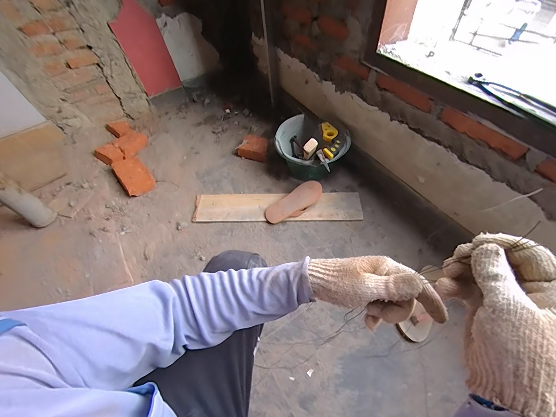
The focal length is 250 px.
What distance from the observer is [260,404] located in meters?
0.606

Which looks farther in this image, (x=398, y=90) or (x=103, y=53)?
(x=103, y=53)

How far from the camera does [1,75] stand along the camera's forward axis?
1008 millimetres

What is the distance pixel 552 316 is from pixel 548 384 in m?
0.049

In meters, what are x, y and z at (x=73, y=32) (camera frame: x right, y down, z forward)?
(-0.813, -0.701, 1.009)

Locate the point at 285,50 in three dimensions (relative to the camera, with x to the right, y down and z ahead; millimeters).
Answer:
(33, -658, 1056)

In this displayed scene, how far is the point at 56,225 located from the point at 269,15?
44.31 inches

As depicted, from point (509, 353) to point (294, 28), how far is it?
3.712 feet

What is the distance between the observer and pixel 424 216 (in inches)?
32.93

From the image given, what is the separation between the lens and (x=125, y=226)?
0.895 meters

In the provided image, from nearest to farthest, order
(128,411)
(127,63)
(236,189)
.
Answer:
(128,411) < (236,189) < (127,63)

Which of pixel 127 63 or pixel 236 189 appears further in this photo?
pixel 127 63

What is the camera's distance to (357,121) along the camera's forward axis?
887mm

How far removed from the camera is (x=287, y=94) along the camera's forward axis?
1.192 metres

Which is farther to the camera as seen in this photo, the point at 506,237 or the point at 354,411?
the point at 354,411

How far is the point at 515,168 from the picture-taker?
0.551 m

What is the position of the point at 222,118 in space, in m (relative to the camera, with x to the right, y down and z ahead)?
(-0.288, -0.461, 1.304)

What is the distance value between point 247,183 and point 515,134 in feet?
2.642

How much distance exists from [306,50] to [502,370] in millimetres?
1068

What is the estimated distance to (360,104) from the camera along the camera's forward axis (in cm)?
83.4

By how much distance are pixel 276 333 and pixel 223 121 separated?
1027mm

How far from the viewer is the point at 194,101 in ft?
4.536

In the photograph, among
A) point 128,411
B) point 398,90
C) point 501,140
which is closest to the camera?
point 128,411
